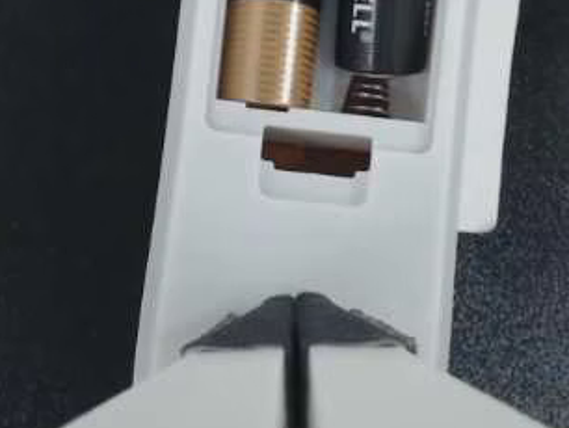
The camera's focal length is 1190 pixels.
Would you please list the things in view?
I can see a white device with an open battery compartment, two batteries, another white piece beside or beneath the device, and the gripper's jaws.

the depth at the remote @ (222, 259) (cm)? Number only.
16.8

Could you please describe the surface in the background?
It is a dark, nearly black surface with a slightly speckled look.

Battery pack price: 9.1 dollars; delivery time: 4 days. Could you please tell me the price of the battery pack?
The battery pack's price is 9.1 dollars.

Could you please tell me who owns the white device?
I'm sorry, but I can't tell who owns it from the photo.

Find the depth of the spot at pixel (28, 107). I need it in cm. Number only.
19.9

